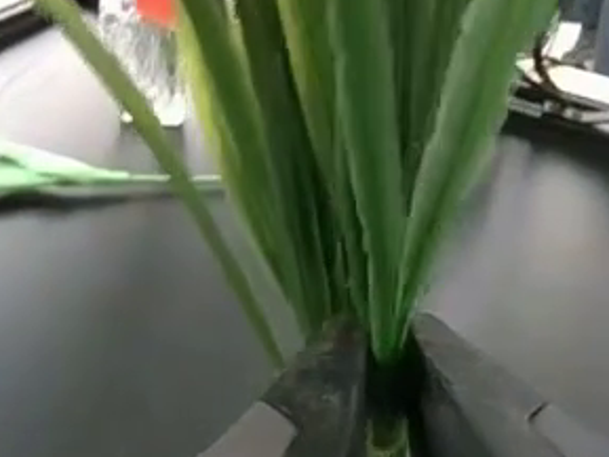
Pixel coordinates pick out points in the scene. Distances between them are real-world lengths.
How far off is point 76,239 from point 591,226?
328 mm

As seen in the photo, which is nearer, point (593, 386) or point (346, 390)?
point (346, 390)

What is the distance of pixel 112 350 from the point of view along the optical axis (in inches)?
12.52

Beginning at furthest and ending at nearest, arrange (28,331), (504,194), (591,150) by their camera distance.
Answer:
1. (591,150)
2. (504,194)
3. (28,331)

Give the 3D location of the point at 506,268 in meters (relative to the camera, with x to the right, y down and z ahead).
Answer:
(0.121, 0.024, 0.405)

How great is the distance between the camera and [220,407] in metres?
0.301

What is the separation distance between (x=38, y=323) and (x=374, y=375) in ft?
0.872

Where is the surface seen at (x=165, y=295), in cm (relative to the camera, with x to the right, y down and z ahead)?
(-7.1, 3.4, 35.1)

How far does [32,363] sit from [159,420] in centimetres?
6.4

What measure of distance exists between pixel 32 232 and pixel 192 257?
88 millimetres

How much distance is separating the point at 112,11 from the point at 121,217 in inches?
5.77

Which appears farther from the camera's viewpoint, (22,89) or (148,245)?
(22,89)

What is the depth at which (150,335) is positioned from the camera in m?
0.328

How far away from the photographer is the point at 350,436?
6.8cm

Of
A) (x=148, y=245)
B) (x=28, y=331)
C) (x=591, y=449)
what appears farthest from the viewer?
(x=148, y=245)

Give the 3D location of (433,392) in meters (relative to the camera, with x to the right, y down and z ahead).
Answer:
(0.015, 0.019, 0.080)

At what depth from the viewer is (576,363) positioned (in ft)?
1.150

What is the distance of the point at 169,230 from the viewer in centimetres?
39.4

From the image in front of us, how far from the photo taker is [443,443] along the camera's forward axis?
3.03 inches

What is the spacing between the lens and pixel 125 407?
0.962ft

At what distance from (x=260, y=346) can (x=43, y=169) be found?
0.175 metres

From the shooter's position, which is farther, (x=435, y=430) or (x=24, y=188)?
(x=24, y=188)

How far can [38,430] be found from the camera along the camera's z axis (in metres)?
0.280
